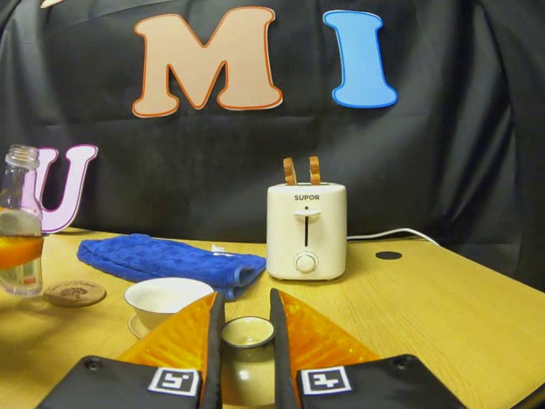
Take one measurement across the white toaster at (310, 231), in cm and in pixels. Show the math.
True size ≈ 12.2 cm
Opposite edges: (267, 231), (345, 231)
Apparent size = 345 - 267 = 78 px
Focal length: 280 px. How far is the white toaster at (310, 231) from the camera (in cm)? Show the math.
Depth = focal length × true size / apparent size = 280 × 12.2 / 78 = 43.8 cm
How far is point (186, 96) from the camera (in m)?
0.670
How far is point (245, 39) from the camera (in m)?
0.644
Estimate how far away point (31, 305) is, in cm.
24.9
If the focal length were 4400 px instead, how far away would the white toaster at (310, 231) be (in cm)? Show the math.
Depth = focal length × true size / apparent size = 4400 × 12.2 / 78 = 688.2 cm
